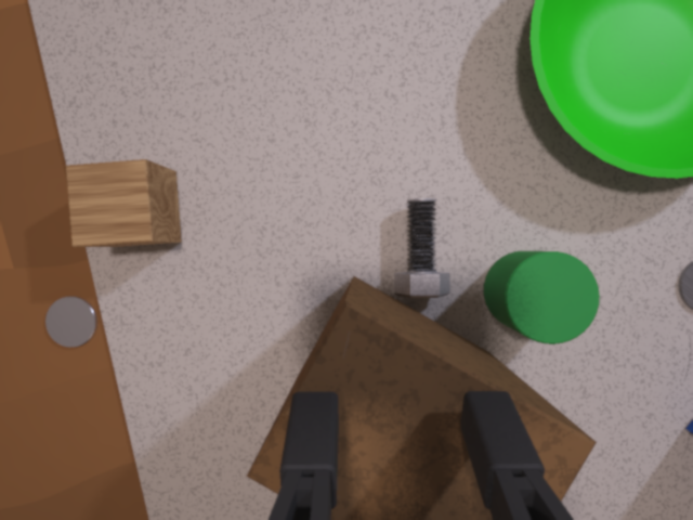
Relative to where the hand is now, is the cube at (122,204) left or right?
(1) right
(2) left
2
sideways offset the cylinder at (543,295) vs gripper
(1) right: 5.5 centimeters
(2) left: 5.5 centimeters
1
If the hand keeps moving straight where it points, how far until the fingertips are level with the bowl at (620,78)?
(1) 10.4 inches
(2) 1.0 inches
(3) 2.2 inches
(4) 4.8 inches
4
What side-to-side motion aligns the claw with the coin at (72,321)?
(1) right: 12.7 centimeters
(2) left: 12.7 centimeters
2
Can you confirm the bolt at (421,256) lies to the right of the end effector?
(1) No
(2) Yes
2
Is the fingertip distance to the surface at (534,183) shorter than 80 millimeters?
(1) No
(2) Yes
1
